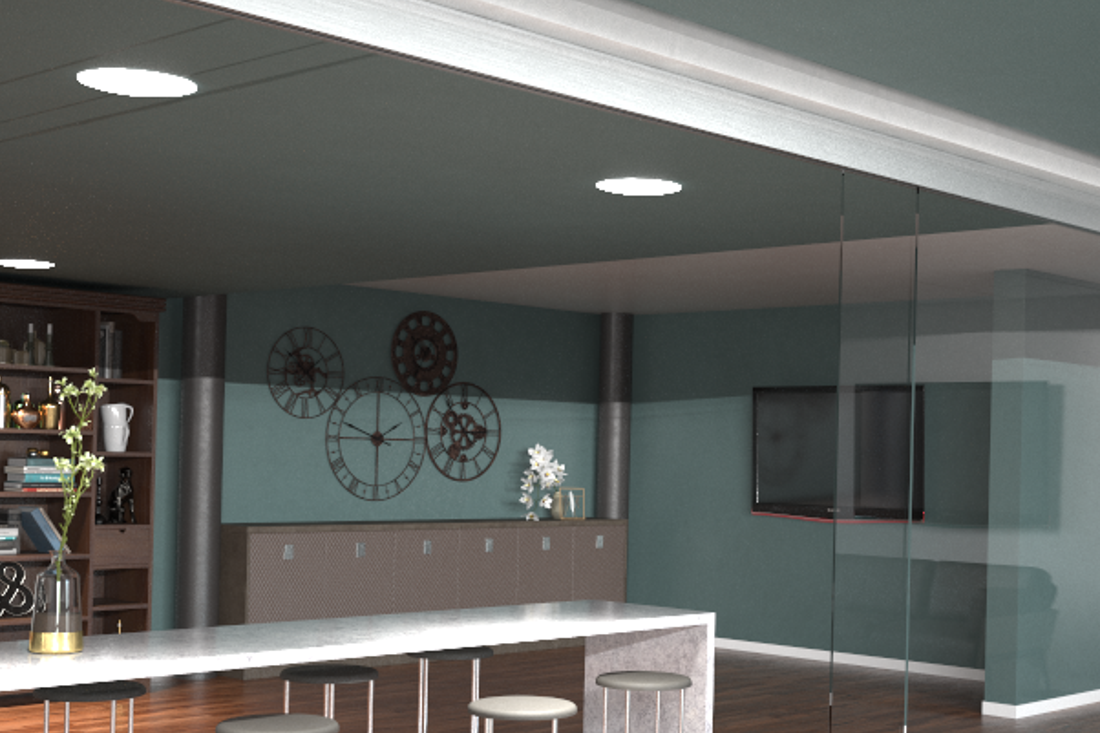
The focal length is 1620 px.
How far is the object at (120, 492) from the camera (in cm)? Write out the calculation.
Edge pixels: (121, 467), (121, 524)
Real span ≈ 29.2 cm
Span in pixels = 524 − 467 = 57 px
Distance = focal length × real span ÷ span in pixels = 1620 × 29.2 ÷ 57 = 829.9 cm
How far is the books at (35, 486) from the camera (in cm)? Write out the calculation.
Edge pixels: (2, 486), (61, 487)
Real span ≈ 28.7 cm
Span in pixels = √((61 − 2)² + (487 − 486)²) = 59 px
Distance = focal length × real span ÷ span in pixels = 1620 × 28.7 ÷ 59 = 788.0 cm
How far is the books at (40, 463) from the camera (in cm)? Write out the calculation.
Edge pixels: (6, 463), (65, 463)
Real span ≈ 28.9 cm
Span in pixels = 65 − 6 = 59 px
Distance = focal length × real span ÷ span in pixels = 1620 × 28.9 ÷ 59 = 793.5 cm
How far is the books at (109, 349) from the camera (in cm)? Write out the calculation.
Edge pixels: (109, 320), (107, 379)
Real span ≈ 29.7 cm
Span in pixels = √((109 − 107)² + (379 − 320)²) = 59 px
Distance = focal length × real span ÷ span in pixels = 1620 × 29.7 ÷ 59 = 815.5 cm
